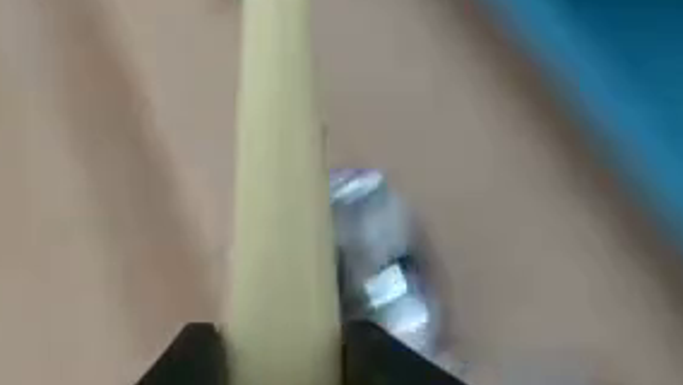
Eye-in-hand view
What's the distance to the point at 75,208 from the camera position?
Roughly 21.8 centimeters from the viewpoint.

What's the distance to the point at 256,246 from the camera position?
Roughly 9.9 centimeters from the viewpoint.

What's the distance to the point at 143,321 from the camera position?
Roughly 20.1 centimeters from the viewpoint.

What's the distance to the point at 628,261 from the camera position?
Roughly 19.6 centimeters from the viewpoint.

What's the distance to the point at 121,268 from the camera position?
Roughly 20.8 centimeters from the viewpoint.

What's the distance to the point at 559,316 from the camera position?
Roughly 19.1 centimeters from the viewpoint.

